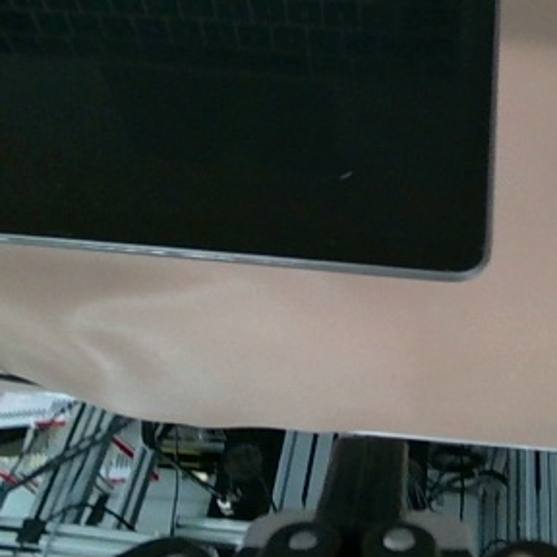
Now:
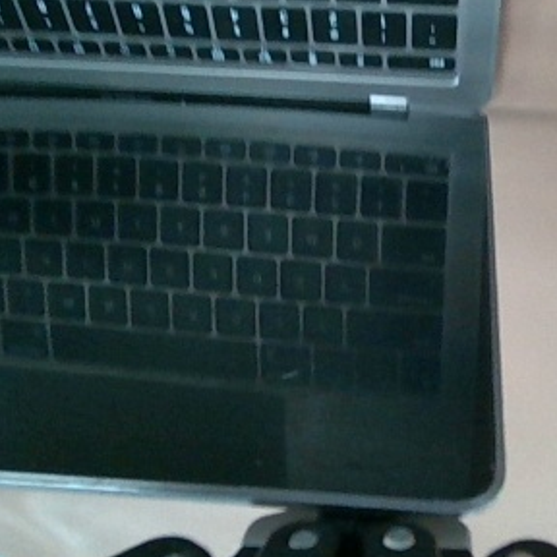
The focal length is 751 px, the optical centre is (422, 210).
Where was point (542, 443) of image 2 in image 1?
[547, 261]
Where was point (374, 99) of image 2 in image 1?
out of view
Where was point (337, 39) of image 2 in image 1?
out of view
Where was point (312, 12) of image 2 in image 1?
out of view
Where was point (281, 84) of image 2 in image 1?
out of view
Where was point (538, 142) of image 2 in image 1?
out of view
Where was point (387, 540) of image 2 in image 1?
on the gripper
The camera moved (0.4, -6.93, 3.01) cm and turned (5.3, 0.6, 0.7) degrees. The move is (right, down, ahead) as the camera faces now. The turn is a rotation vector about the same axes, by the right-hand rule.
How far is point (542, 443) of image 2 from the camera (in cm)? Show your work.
Same point in image 1: (547, 261)
Lens distortion: small
Corrected for the turn = (547, 261) rotated by (-5.3, -0.6, -0.7) degrees = (541, 330)
Disparity in y = 330 - 443 = -113 px
Pixels from centre = 330 - 210 = 120 px
Depth = (focal length * move down - pixels from centre * move ahead) / disparity = (751 * (-6.93) - 120 * 3.01) / (-113) = (-5204.43 - 361.2) / (-113) = -5565.63 / (-113) = 49.3 cm
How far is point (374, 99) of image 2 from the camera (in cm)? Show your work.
Same point in image 1: out of view, so can't triangulate
Depth ~ 30.3 cm
